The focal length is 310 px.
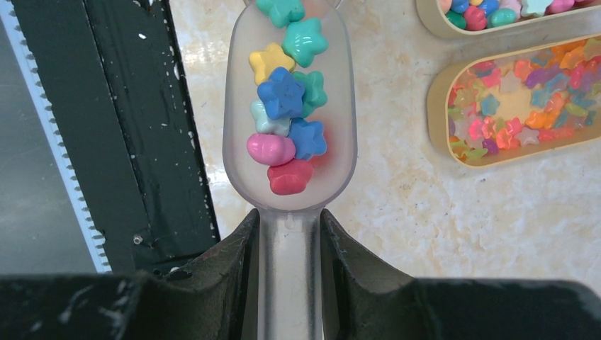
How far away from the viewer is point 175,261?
32.9cm

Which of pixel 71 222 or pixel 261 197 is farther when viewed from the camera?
pixel 71 222

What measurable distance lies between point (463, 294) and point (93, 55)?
1.060ft

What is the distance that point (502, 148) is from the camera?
1.041ft

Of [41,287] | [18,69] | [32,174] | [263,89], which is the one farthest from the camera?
[32,174]

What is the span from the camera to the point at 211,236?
33.0 centimetres

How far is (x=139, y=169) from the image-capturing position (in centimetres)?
29.8

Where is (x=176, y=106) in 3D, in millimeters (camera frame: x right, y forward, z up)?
(-117, 287, 62)

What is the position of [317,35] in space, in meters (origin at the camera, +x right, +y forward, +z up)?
(0.007, 0.119, 0.053)

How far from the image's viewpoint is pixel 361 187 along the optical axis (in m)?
0.335

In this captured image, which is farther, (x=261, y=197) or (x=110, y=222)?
(x=110, y=222)

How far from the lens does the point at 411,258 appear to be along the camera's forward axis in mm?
370

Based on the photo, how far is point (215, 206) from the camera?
0.322m

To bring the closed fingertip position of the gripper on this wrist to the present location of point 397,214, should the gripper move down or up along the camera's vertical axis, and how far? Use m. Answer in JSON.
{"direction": "down", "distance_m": 0.028}

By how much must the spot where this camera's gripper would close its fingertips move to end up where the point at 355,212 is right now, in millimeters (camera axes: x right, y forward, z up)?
(65, 194, -25)

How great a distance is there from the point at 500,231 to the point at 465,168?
103 mm

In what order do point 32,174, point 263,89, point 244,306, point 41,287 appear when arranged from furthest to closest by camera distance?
point 32,174 > point 263,89 > point 244,306 > point 41,287

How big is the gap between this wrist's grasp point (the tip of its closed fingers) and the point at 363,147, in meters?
0.192

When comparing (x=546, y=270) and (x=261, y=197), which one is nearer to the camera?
(x=261, y=197)

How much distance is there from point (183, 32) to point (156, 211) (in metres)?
0.174

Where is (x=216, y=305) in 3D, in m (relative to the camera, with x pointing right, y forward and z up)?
(-0.014, 0.051, -0.022)

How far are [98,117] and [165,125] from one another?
0.188 feet

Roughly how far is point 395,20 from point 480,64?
3.50 inches

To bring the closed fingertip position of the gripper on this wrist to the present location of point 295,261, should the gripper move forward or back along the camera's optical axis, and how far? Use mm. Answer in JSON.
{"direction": "back", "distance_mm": 25}

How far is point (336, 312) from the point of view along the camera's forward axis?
72 millimetres

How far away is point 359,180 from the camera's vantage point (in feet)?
1.090

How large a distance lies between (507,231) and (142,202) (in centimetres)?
42.2
